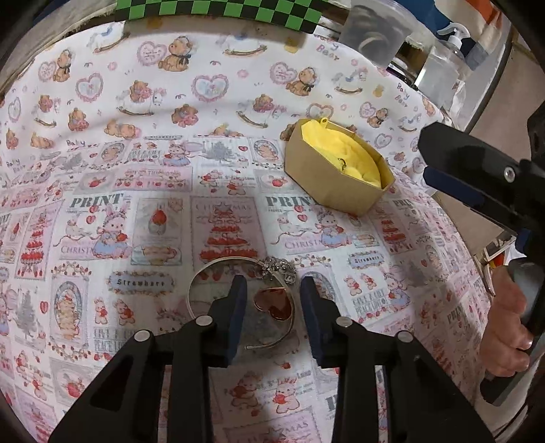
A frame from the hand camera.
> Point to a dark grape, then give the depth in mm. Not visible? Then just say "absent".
absent
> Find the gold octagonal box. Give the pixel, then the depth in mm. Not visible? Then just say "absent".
327,191, 180 millimetres
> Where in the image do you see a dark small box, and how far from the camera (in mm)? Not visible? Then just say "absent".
absent
